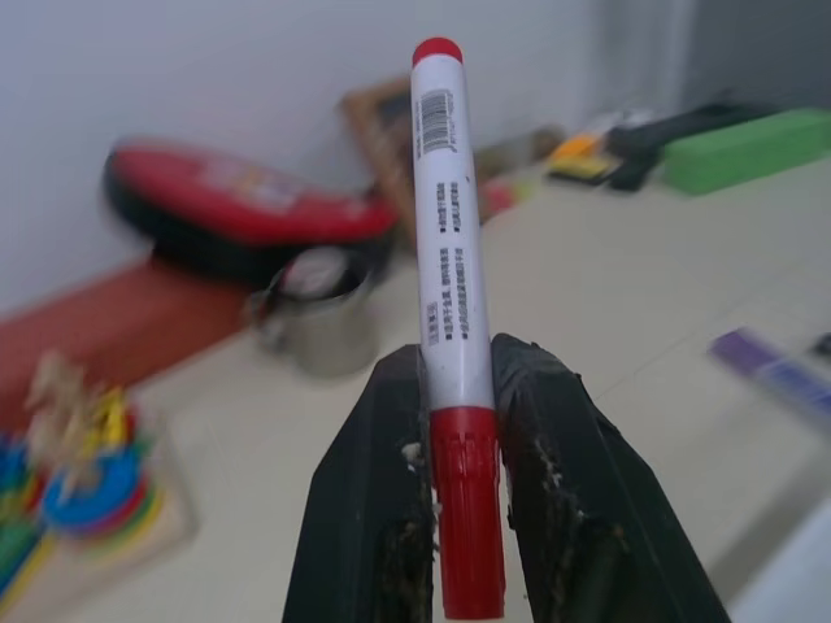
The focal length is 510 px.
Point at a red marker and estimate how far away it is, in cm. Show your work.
Pixel: (451, 279)
Opposite edges: (421, 331), (487, 326)
Span in pixels = sqrt((487 - 421)^2 + (331 - 326)^2) = 66 px
Physical span ≈ 1.3 cm
Distance from the camera = focal length * physical span / span in pixels = 510 * 1.3 / 66 = 10.0 cm
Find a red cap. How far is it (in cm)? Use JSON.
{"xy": [462, 431], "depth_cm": 8.8}
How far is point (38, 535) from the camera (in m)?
0.298
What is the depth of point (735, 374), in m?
0.335
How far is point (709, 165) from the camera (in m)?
0.550
